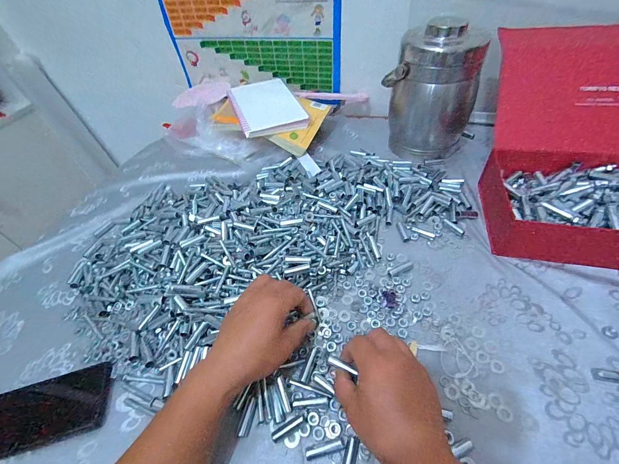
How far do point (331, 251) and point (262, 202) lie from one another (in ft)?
0.539

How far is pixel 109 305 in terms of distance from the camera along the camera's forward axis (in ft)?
1.423

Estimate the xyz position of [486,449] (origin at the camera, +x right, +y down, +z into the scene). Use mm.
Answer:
(178, 220, 290)

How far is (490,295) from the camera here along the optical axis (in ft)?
1.325

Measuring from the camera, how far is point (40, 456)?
0.321 metres

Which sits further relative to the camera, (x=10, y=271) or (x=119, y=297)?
(x=10, y=271)

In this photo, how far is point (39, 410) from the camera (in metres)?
0.352

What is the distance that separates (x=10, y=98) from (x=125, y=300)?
1059 millimetres

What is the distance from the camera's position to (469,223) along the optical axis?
0.488 meters

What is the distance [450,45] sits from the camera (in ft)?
1.624

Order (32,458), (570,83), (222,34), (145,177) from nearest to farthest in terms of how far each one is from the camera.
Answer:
(32,458) → (570,83) → (145,177) → (222,34)

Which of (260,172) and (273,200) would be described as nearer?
(273,200)

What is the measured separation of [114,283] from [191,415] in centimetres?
29.3

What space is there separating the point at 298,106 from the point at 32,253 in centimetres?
59.9

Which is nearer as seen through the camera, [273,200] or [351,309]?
[351,309]

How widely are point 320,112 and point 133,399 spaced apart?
2.098 ft

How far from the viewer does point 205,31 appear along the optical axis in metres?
0.753

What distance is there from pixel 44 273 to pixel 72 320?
0.144 meters

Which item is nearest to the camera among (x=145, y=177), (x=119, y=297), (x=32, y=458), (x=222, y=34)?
(x=32, y=458)

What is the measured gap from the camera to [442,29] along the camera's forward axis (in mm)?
490

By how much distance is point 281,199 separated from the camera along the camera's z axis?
1.737 ft

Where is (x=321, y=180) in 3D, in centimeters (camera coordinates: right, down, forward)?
(2.4, -10.0, 55.6)

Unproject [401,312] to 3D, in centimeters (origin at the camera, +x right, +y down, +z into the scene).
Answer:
(12.5, 10.9, 39.1)
